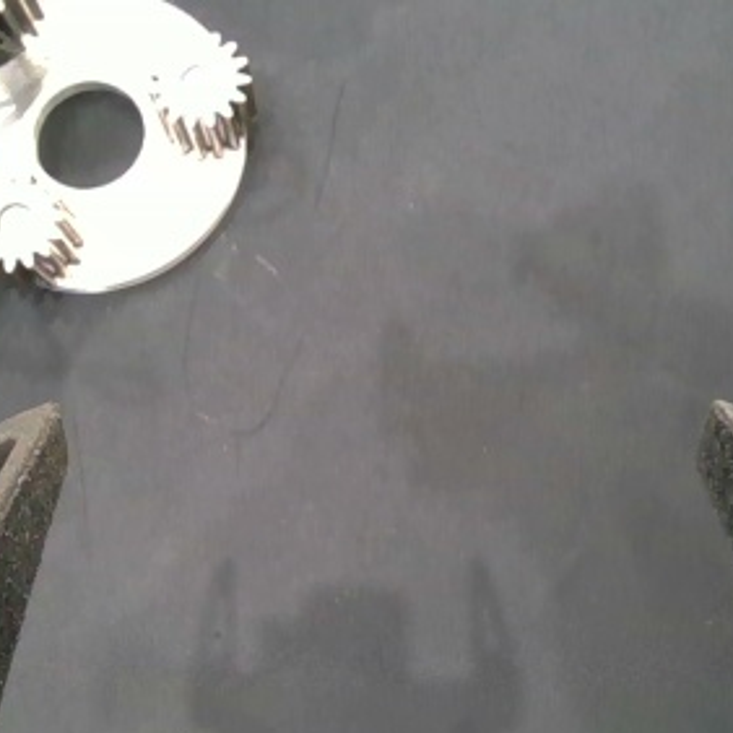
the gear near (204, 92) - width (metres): 0.041
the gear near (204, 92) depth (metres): 0.354
